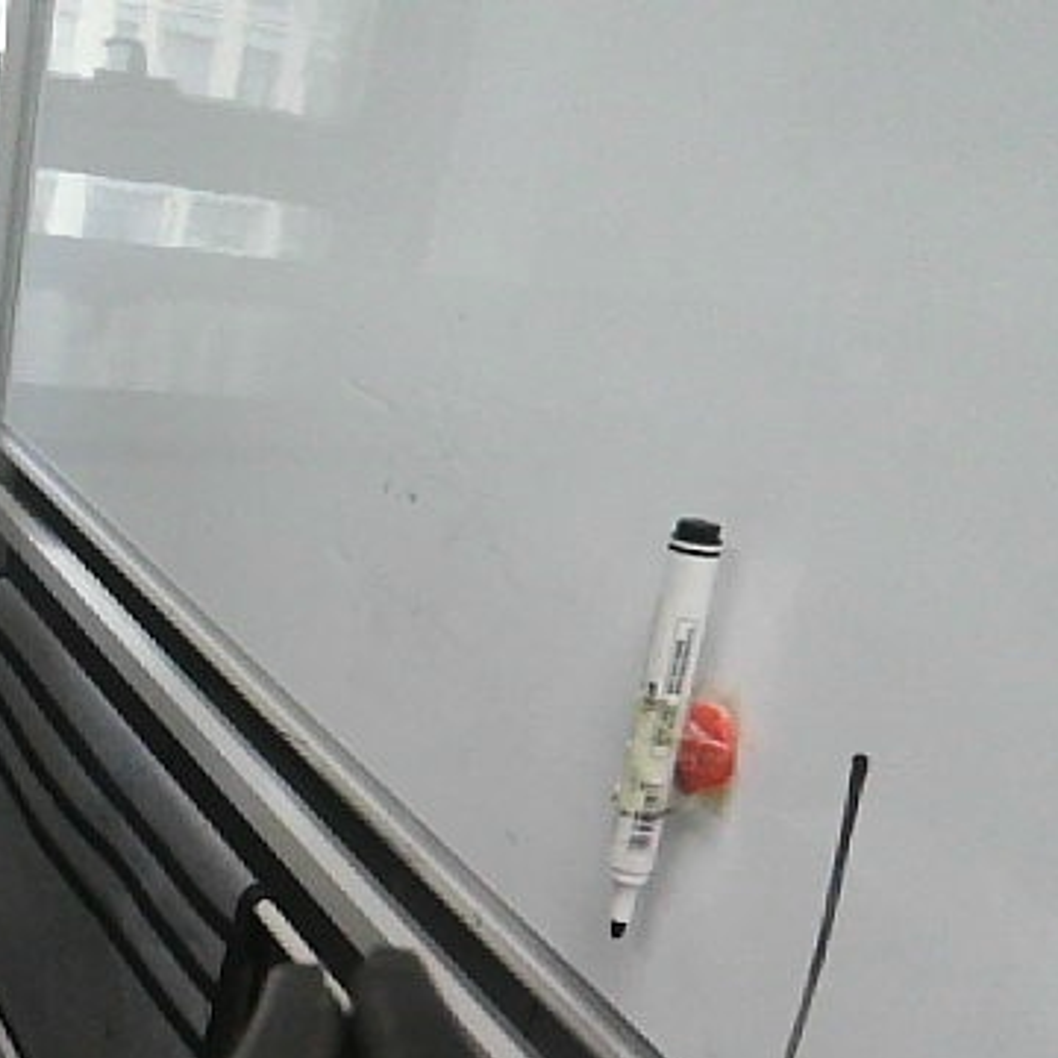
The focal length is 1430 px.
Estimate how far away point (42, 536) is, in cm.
93.2
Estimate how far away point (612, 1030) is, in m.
0.485
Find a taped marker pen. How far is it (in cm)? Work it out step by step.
Location: (645, 792)
Edge pixels: (614, 936), (700, 522)
Apparent size = sqrt((700 - 614)**2 + (936 - 522)**2) = 423 px
True size ~ 13.9 cm
Depth = focal length * true size / apparent size = 1430 * 13.9 / 423 = 47.0 cm
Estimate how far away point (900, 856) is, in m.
0.389
